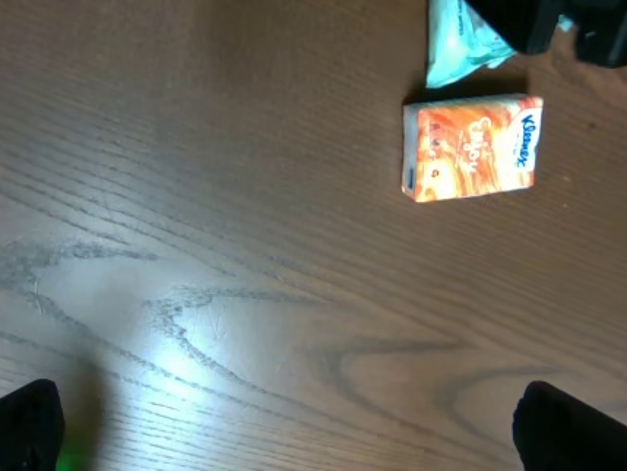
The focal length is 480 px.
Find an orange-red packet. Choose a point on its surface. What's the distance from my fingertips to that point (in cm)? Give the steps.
Where the fingertips would meet: pixel (282, 407), depth ≈ 9.5 cm
Orange-red packet: pixel (469, 136), depth ≈ 25.6 cm
Ahead = object depth - fingertip depth = 25.6 - 9.5 = 16.1 cm
Right of the fingertips ≈ 10.0 cm
Down from the fingertips ≈ -8.9 cm
Straight-line distance = √(ahead² + right² + down²) = √(16.1² + 10.0² + (-8.9)²) = 20.9 cm
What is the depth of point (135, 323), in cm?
29.0
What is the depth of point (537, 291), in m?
0.329
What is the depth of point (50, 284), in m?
0.275
